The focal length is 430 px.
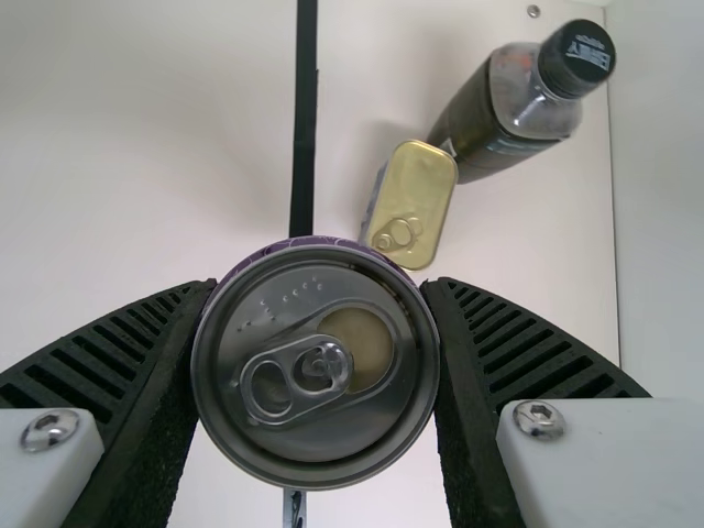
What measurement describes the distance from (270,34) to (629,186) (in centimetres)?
36.6

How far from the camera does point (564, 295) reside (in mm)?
408

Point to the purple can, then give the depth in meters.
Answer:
(319, 364), 0.093 meters

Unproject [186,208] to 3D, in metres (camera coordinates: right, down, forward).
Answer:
(-0.131, -0.043, 0.340)

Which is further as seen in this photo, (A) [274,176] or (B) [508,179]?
(B) [508,179]

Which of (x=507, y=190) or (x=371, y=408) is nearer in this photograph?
(x=371, y=408)

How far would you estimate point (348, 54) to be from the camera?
0.38 m

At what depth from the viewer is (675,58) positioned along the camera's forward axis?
0.38m

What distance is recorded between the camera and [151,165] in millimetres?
338

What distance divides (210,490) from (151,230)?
20.2 cm

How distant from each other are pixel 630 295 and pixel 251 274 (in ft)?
1.41

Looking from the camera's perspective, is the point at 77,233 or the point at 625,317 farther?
the point at 625,317

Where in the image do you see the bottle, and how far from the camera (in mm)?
(495, 121), 279 mm

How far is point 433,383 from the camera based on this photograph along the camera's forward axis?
3.82 inches

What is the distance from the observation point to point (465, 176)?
364mm

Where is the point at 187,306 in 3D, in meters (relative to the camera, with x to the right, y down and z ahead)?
(-0.040, 0.010, 0.104)

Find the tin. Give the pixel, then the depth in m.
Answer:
(413,204), 0.333 m

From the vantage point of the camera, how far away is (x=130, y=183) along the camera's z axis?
1.093 feet

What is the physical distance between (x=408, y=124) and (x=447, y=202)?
0.10 m

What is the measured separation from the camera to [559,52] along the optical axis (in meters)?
0.23
